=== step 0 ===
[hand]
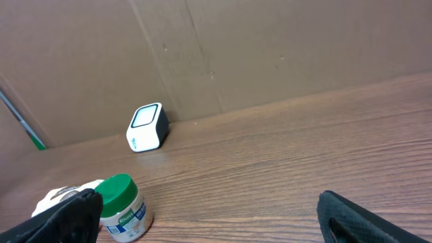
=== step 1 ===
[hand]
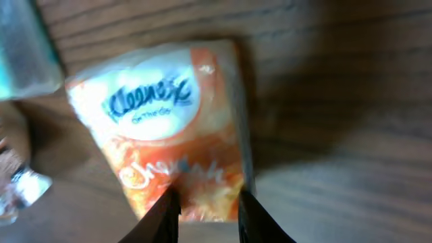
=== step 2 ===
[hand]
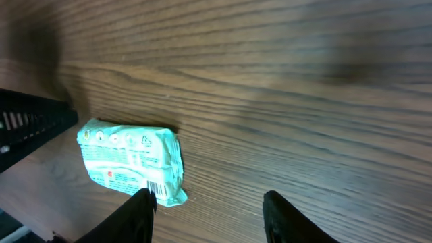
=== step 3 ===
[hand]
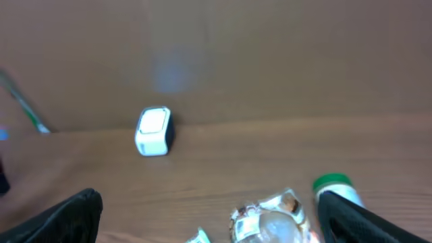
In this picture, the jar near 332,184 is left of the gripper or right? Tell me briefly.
Right, no doubt.
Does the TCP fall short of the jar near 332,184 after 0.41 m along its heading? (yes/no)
No
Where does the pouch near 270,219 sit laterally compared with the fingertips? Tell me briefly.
0.087 m right, roughly.
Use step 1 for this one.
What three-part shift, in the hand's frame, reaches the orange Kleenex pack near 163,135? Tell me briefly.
It's 0.017 m left, 0.035 m up and 0.006 m back.
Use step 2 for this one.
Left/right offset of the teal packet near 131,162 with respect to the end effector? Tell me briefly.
I'd say 0.080 m left.
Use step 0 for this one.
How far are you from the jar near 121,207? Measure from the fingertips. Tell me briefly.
About 0.257 m straight-line.
